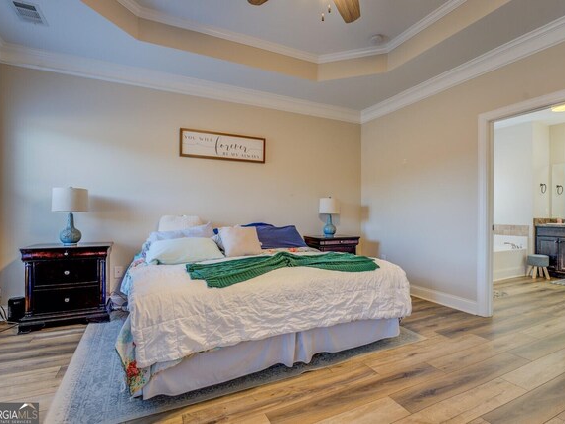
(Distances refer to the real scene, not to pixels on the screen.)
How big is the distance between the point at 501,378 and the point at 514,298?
7.90ft

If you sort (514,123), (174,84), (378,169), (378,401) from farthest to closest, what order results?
1. (514,123)
2. (378,169)
3. (174,84)
4. (378,401)

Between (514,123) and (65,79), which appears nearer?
(65,79)

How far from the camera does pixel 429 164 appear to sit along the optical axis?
12.4 feet

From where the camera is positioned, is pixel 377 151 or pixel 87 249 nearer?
pixel 87 249

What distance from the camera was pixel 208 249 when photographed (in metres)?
2.82

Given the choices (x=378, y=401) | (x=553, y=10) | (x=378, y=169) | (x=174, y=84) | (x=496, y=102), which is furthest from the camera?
(x=378, y=169)

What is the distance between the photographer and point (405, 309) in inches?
96.4

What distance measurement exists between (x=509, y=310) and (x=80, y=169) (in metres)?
5.15

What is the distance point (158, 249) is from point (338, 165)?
3109 millimetres

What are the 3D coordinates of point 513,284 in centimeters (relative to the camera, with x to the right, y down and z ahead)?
(369, 115, 455)

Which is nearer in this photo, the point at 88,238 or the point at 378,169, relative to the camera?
the point at 88,238

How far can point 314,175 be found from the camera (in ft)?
15.0

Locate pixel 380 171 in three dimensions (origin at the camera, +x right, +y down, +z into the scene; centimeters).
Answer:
(156, -64, 459)

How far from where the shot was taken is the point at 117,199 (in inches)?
138

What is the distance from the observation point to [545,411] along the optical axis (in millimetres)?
1631

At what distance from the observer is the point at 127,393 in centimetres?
184

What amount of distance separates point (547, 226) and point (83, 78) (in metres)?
7.35

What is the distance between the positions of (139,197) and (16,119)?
4.56 feet

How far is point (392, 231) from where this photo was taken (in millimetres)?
4383

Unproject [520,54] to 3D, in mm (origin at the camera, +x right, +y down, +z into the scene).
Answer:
(2328, -1541, 2788)

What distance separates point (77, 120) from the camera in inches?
133

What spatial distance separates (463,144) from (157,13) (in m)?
3.56
